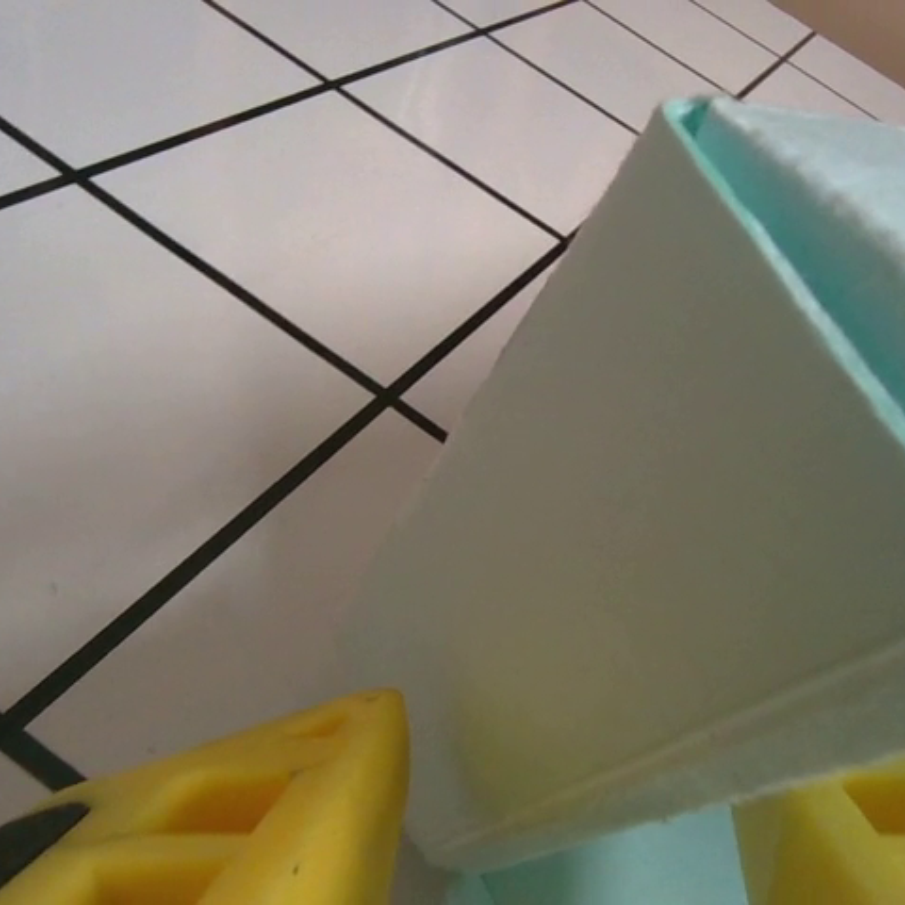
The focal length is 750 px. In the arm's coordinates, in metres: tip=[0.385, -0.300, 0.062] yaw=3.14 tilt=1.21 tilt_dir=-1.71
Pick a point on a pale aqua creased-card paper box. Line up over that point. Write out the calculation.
Pale aqua creased-card paper box: pixel (789, 504)
Going straight down, the gripper lands at: (567, 728)
Offset right in the image ≈ -0.006 m, after correcting for the viewing angle (in raw pixels, the point is right of the landing spot)
Offset up in the image ≈ -0.007 m, after correcting for the viewing angle (in raw pixels, the point is above the landing spot)
Image right, in the arm's axes = (cos(yaw), sin(yaw)) = (cos(3.14), sin(3.14)) = (-1.000, 0.002)
Image up, in the arm's axes = (-sin(yaw), cos(yaw)) = (-0.002, -1.000)
Move = offset right × image right + offset up × image up = -0.006 × (-1.000, 0.002) + (-0.007) × (-0.002, -1.000) = (0.006, 0.007) m
Target = tip + move = (0.385, -0.300) + (0.006, 0.007) = (0.391, -0.293) m
Distance to move = √(0.006² + 0.007²) = 0.009 m
Lined up before the move (within 0.02 m)? 0.009 < 0.02, so yes
